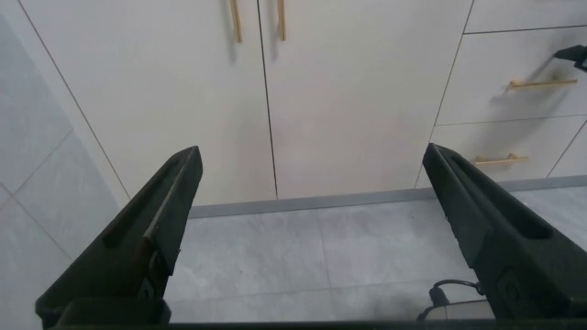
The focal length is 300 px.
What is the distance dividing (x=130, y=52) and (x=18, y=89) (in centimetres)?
19.5

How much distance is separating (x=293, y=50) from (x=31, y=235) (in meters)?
0.585

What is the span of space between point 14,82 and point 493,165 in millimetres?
1108

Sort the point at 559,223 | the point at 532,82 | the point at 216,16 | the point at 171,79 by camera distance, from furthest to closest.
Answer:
the point at 559,223 > the point at 532,82 > the point at 171,79 > the point at 216,16

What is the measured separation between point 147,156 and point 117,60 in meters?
0.236

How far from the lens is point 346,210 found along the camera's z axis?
0.964 meters

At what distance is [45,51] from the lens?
0.554 metres

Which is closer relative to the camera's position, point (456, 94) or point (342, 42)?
point (342, 42)

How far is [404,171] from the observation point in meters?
0.838

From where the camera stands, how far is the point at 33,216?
54.8cm

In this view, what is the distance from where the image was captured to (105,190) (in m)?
0.762

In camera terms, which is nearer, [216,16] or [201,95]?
[216,16]

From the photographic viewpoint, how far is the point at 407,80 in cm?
65.3

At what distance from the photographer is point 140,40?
1.821 feet

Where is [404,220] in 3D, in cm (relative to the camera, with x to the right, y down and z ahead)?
(34.4, 16.3, 93.3)

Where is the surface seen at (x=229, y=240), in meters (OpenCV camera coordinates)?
(-0.185, 0.217, 0.902)

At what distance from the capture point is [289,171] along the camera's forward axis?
2.638 ft

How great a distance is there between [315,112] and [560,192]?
914 mm

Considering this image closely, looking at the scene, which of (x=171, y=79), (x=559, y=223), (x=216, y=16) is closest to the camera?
(x=216, y=16)

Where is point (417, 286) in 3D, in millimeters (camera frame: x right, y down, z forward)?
(328, 311, 789)

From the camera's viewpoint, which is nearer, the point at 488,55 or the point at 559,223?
the point at 488,55

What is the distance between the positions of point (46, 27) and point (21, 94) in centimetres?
12.5

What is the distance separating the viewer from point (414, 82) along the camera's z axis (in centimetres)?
66.0
